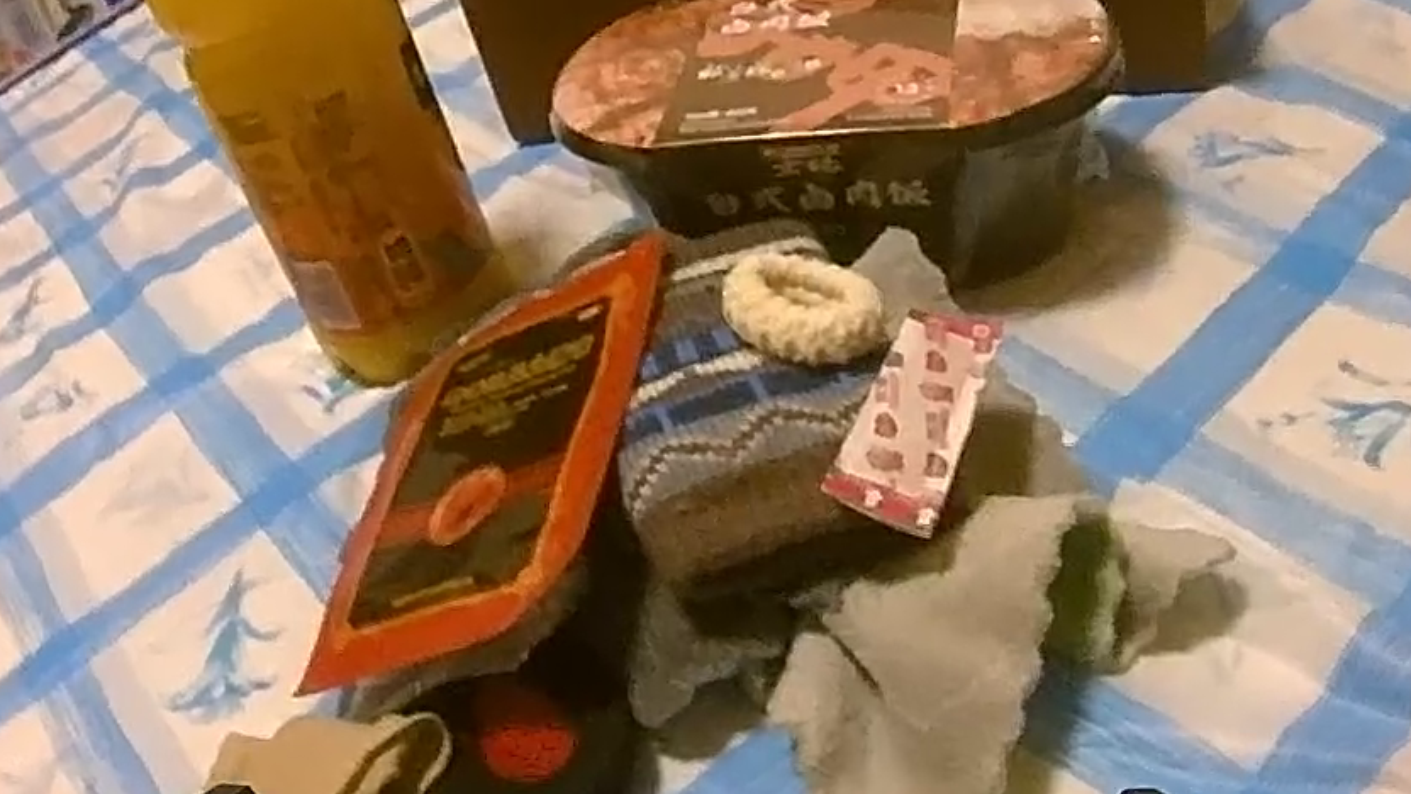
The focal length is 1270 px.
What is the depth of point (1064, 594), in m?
0.33
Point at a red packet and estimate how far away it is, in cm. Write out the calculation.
Location: (899, 458)
Opposite edges: (870, 392), (968, 435)
Size in the image = √((968 - 870)² + (435 - 392)²) = 107 px
Physical size ≈ 2.9 cm
Distance from the camera = focal length · physical size / size in the image = 1270 · 2.9 / 107 = 34.4 cm
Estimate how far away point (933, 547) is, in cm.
33.3
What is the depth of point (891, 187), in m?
0.43
